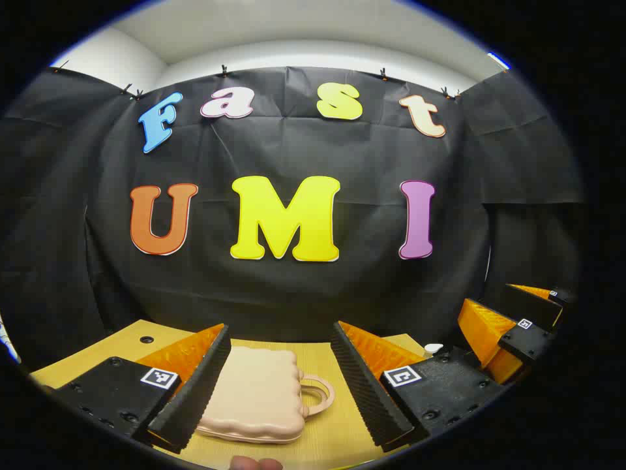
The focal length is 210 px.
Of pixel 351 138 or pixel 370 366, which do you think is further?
pixel 351 138

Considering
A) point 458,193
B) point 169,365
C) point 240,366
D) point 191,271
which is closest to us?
point 169,365

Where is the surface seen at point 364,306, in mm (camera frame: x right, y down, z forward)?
(166, 251, 600)

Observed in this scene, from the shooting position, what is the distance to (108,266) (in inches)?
18.78

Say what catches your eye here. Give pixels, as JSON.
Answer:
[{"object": "table", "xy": [339, 431]}, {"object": "closed suitcase", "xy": [253, 394]}]

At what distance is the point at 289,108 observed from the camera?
605 mm

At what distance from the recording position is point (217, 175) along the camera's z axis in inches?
22.27

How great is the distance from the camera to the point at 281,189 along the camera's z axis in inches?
22.87

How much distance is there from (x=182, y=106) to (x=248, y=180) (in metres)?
0.52

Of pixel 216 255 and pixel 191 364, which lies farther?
pixel 216 255

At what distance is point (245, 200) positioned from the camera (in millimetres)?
567

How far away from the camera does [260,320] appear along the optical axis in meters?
0.56

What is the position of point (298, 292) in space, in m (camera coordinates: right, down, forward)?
(-0.039, 0.186, 0.573)

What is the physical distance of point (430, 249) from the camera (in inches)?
24.80

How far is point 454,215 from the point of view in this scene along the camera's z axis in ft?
2.13

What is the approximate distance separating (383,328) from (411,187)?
54.3 centimetres

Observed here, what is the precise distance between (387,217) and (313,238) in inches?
9.48

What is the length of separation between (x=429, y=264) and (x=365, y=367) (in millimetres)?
675
